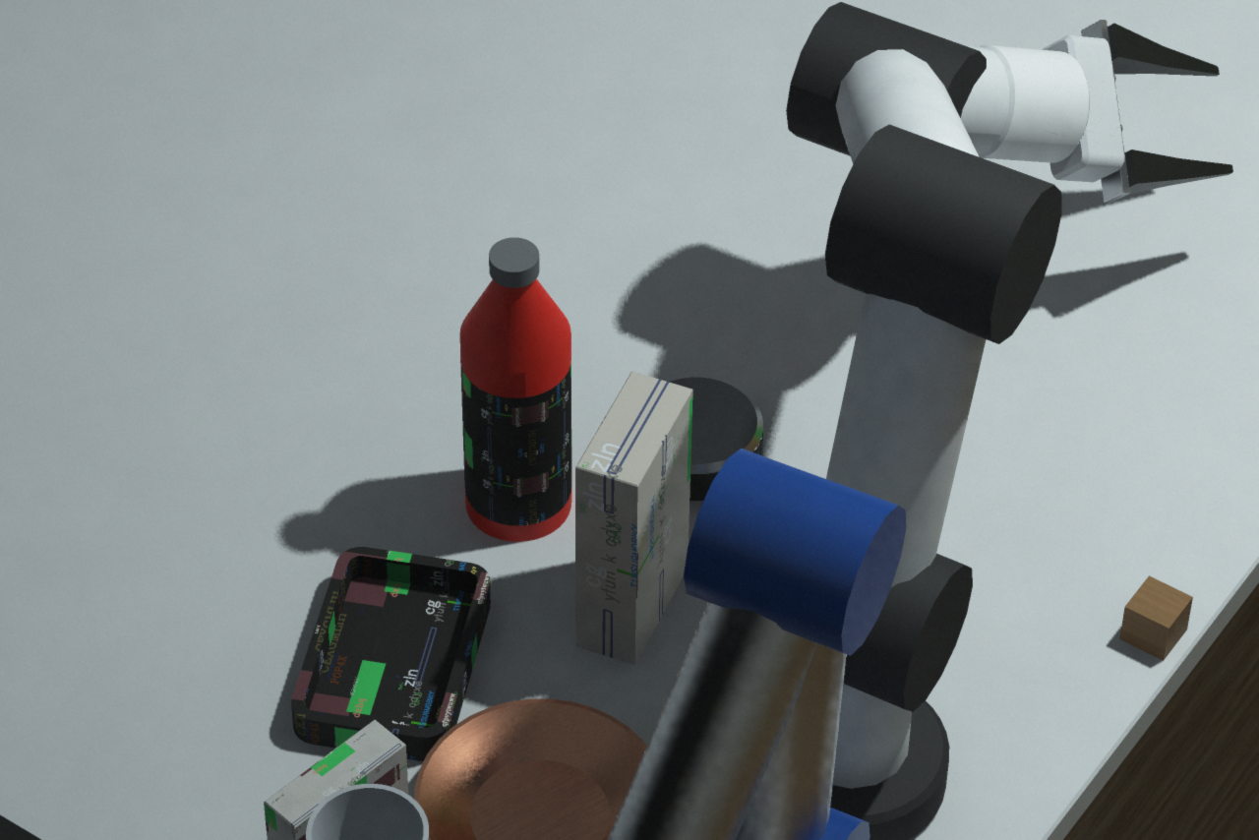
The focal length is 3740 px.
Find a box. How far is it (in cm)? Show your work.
Location: (632, 516)
Edge pixels: (627, 662), (636, 372)
Size in pixels = √((636 − 627)² + (662 − 372)²) = 290 px
Real size ≈ 18.4 cm
Distance from the camera = focal length × real size ÷ size in pixels = 3740 × 18.4 ÷ 290 = 237.3 cm
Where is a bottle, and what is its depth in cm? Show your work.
Location: (516, 401)
Edge pixels: (461, 389), (570, 389)
Size in pixels = 570 − 461 = 109 px
Real size ≈ 6.7 cm
Distance from the camera = focal length × real size ÷ size in pixels = 3740 × 6.7 ÷ 109 = 229.9 cm
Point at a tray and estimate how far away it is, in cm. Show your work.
Location: (391, 648)
Edge pixels: (314, 631), (471, 676)
Size in pixels = √((471 − 314)² + (676 − 631)²) = 163 px
Real size ≈ 10.2 cm
Distance from the camera = focal length × real size ÷ size in pixels = 3740 × 10.2 ÷ 163 = 234.0 cm
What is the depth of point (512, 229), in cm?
255.5
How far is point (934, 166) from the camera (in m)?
1.962
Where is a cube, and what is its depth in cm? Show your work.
Location: (1156, 618)
Edge pixels: (1141, 648), (1171, 586)
Size in pixels = √((1171 − 1141)² + (648 − 586)²) = 69 px
Real size ≈ 4.2 cm
Distance from the camera = focal length × real size ÷ size in pixels = 3740 × 4.2 ÷ 69 = 227.7 cm
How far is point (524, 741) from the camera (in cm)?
223.2
